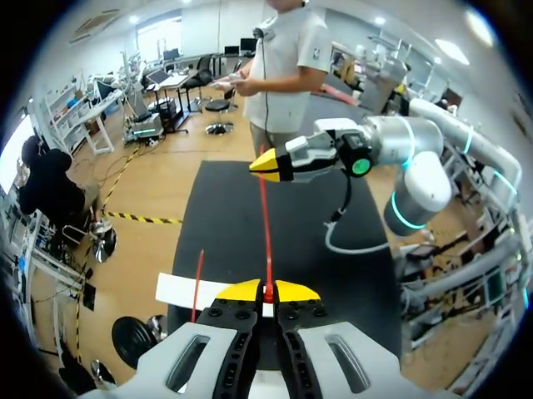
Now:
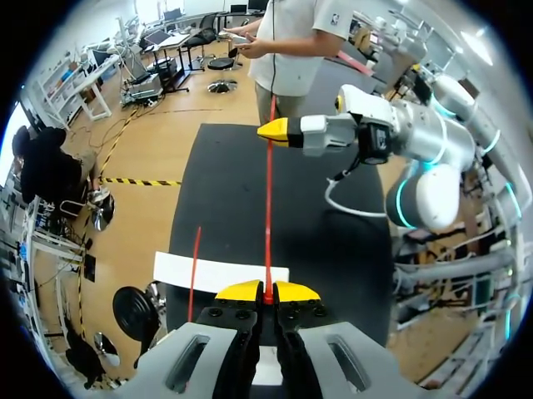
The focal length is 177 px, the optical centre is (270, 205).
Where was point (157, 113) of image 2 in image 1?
[158, 153]
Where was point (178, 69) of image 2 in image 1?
[177, 110]
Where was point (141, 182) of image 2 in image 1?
[143, 219]
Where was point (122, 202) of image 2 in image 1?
[124, 237]
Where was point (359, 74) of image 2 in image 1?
[346, 105]
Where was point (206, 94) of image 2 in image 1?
[204, 135]
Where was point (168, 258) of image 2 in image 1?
[171, 279]
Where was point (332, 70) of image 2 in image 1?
[321, 105]
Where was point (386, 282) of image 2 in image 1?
[391, 296]
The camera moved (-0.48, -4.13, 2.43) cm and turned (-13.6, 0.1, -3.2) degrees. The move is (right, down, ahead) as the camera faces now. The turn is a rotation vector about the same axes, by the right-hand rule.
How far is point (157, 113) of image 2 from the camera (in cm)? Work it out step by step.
Same point in image 1: (158, 153)
Lens distortion: too large to triangulate
Depth by eye ≈ 154.9 cm
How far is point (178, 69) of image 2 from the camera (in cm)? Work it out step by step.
Same point in image 1: (177, 110)
Lens distortion: too large to triangulate
Depth by eye ≈ 178.1 cm
